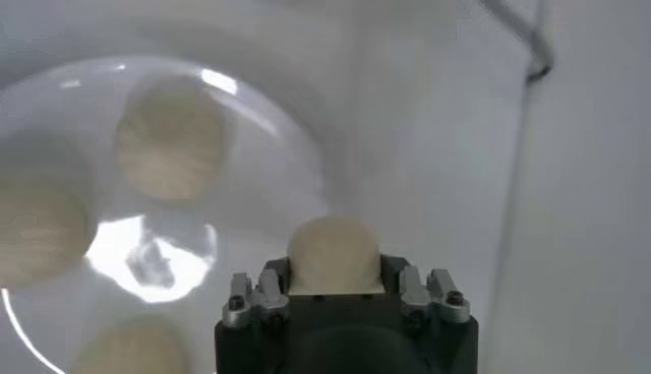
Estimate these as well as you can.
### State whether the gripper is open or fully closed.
The gripper is partly open, with a pale rounded item between its jaws.

### What is the distance between the camera and the spot at column 418, row 255 in mm? Answer in a sentence.
Measured from the camera, the spot at column 418, row 255 is 344 millimeters away.

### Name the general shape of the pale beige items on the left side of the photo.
Round

### Estimate the distance from the camera to the spot at column 262, row 164. (Unit: mm) Answer in a sentence.
In camera coordinates, the spot at column 262, row 164 has a depth of 295 millimeters.

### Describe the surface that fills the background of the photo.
A plain whitish-grey surface

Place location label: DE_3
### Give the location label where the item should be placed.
The item should be placed at DE_3.

### If you measured from the camera, would the spot at column 466, row 255 or the plate at pixel column 274, row 132 be closer? Answer in a sentence.
Out of the spot at column 466, row 255 and the plate at pixel column 274, row 132, closest to the camera is the plate at pixel column 274, row 132.

